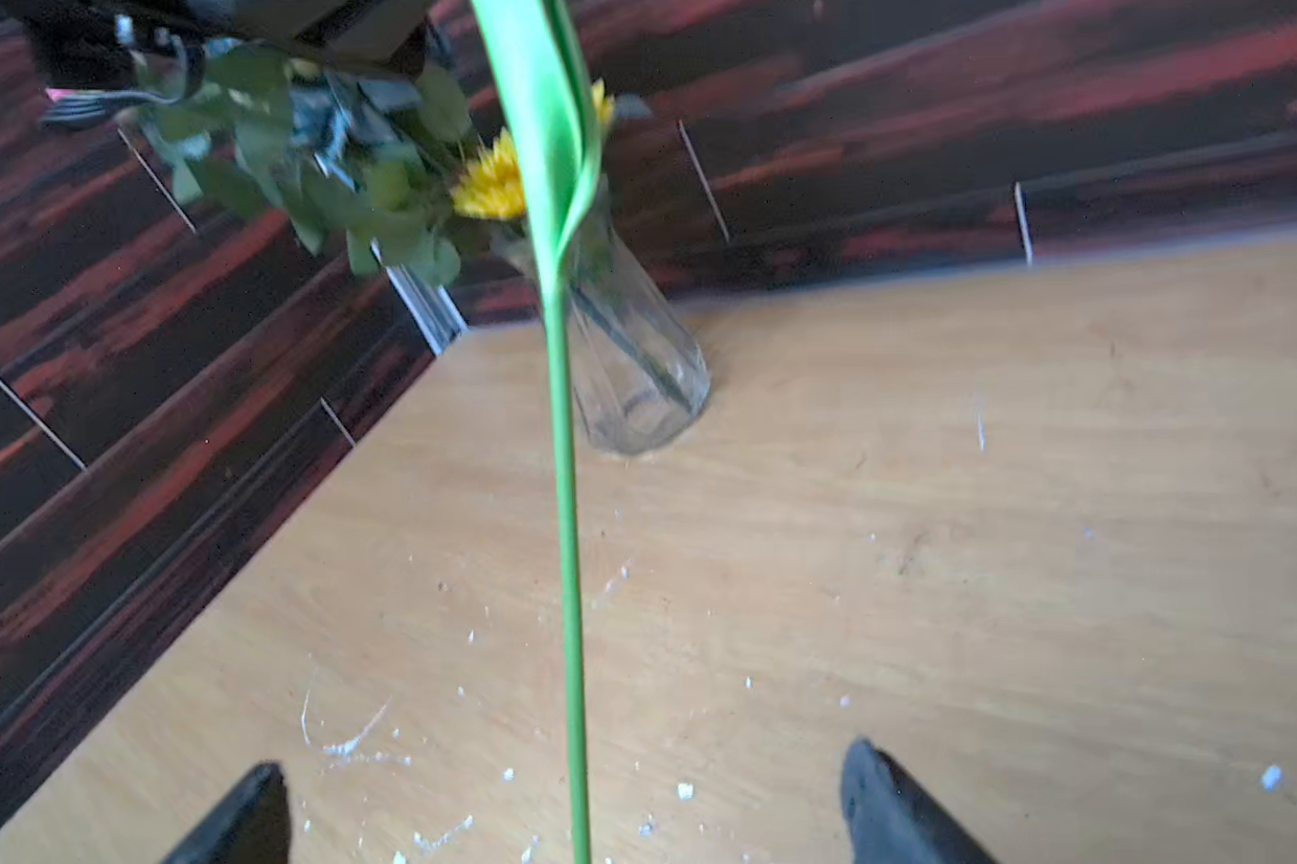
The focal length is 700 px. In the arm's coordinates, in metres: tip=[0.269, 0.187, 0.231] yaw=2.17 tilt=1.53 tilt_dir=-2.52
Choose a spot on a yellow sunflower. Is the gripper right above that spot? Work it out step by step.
Yellow sunflower: at (490, 182)
Where the gripper would land: below the image
Gap right in the image ≈ -0.048 m
Gap up in the image ≈ 0.397 m
Image right, in the arm's axes = (cos(yaw), sin(yaw)) = (cos(2.17), sin(2.17)) = (-0.564, 0.826)
Image up, in the arm's axes = (-sin(yaw), cos(yaw)) = (-0.826, -0.564)
Move = gap right × image right + gap up × image up = -0.048 × (-0.564, 0.826) + 0.397 × (-0.826, -0.564) = (-0.301, -0.264) m
Target = tip + move = (0.269, 0.187) + (-0.301, -0.264) = (-0.032, -0.077) m
Distance to move = √((-0.301)² + (-0.264)²) = 0.400 m
Lined up (within 0.02 m)? 0.400 ≥ 0.02, so no
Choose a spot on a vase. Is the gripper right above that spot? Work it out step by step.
Vase: at (641, 391)
Where the gripper would land: below the image
Gap right in the image ≈ -0.017 m
Gap up in the image ≈ 0.393 m
Image right, in the arm's axes = (cos(yaw), sin(yaw)) = (cos(2.17), sin(2.17)) = (-0.564, 0.826)
Image up, in the arm's axes = (-sin(yaw), cos(yaw)) = (-0.826, -0.564)
Move = gap right × image right + gap up × image up = -0.017 × (-0.564, 0.826) + 0.393 × (-0.826, -0.564) = (-0.315, -0.236) m
Target = tip + move = (0.269, 0.187) + (-0.315, -0.236) = (-0.046, -0.049) m
Distance to move = √((-0.315)² + (-0.236)²) = 0.394 m
Lined up (within 0.02 m)? 0.394 ≥ 0.02, so no
